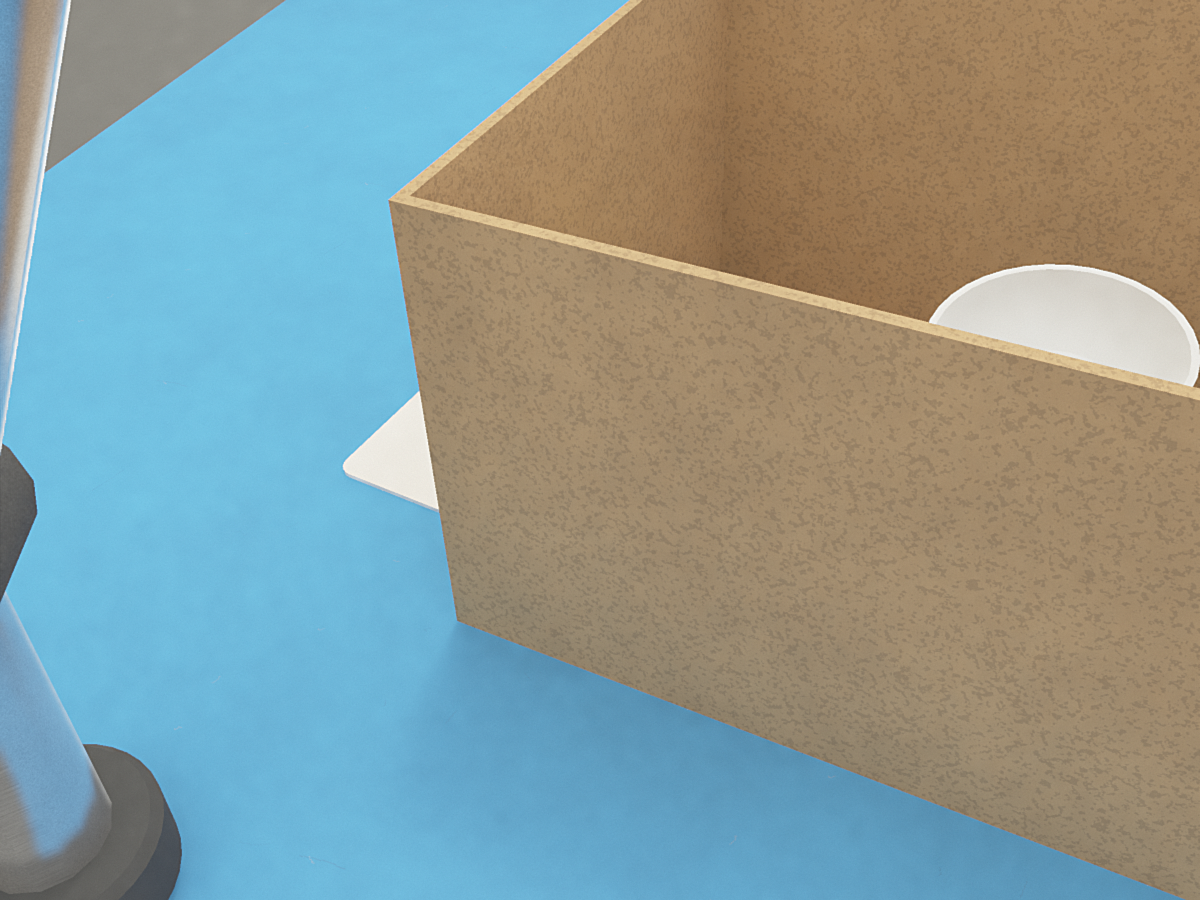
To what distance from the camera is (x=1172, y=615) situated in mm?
396

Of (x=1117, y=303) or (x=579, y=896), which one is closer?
(x=579, y=896)

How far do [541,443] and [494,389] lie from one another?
0.027 metres

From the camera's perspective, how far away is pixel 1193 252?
629 mm

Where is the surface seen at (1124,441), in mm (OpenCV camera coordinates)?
(150, -2, 366)

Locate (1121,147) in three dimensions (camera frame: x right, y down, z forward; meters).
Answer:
(0.251, -0.145, 0.614)

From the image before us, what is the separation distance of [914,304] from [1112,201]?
0.124 m

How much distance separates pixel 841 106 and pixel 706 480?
0.299 meters

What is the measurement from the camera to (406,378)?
72.8 centimetres

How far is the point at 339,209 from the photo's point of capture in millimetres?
874

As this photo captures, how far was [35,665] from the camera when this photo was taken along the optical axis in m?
0.419

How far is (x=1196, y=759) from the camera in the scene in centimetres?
42.8

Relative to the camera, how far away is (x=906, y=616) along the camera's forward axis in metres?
0.451

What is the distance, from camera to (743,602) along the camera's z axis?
1.597ft

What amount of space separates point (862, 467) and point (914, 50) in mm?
304

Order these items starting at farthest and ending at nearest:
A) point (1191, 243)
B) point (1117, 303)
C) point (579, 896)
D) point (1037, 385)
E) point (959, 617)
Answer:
point (1191, 243)
point (1117, 303)
point (579, 896)
point (959, 617)
point (1037, 385)

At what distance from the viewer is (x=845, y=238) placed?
0.716m

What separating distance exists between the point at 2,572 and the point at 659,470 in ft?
0.716

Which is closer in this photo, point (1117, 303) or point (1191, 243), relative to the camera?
point (1117, 303)

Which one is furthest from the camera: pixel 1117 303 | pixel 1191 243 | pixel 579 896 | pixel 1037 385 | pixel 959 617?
pixel 1191 243

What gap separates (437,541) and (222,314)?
9.91 inches

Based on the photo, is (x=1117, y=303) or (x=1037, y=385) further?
(x=1117, y=303)

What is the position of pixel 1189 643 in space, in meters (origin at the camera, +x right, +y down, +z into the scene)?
(0.184, 0.060, 0.400)
